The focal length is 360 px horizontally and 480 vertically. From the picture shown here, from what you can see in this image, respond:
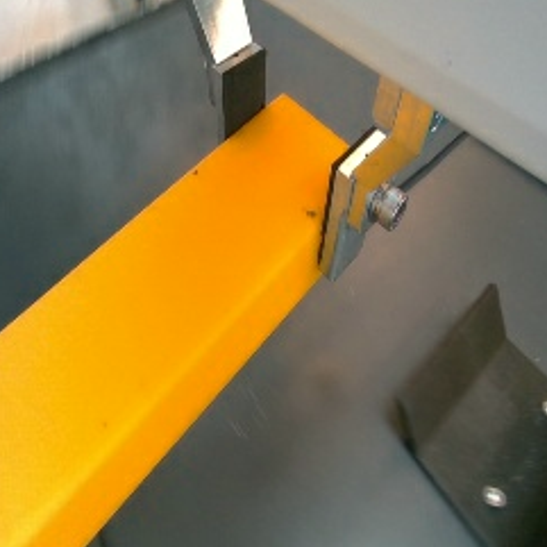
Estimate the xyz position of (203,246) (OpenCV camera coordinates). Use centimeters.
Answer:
(-2.4, -0.7, 12.1)

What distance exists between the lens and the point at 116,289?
0.11m

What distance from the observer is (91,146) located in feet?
1.42

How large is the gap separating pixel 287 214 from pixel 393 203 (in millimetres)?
37

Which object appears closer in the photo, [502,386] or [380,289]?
[502,386]

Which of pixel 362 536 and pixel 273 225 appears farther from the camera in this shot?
pixel 362 536

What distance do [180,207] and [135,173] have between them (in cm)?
31.1

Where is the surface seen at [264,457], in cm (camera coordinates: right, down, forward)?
(-0.7, 10.3, 26.5)

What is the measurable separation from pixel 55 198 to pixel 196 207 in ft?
1.13

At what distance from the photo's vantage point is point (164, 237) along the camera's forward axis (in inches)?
4.82

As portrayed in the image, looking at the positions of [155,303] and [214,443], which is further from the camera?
[214,443]

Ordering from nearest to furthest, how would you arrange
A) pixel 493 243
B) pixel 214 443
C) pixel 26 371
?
pixel 26 371 < pixel 214 443 < pixel 493 243

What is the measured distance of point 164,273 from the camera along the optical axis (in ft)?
0.38

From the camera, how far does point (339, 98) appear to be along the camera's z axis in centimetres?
35.3

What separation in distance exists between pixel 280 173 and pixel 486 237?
1.028 ft

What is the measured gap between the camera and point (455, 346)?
0.887 ft

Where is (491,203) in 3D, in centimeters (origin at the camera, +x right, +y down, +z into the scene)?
(23.5, -5.7, 38.7)

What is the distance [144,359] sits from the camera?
10.3 centimetres

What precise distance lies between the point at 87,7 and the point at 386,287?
0.62 metres

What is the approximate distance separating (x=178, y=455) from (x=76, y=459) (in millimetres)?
187

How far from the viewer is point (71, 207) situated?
38.5cm

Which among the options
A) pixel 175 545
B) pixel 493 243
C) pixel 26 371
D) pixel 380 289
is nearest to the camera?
pixel 26 371

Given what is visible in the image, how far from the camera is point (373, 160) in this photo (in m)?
0.11
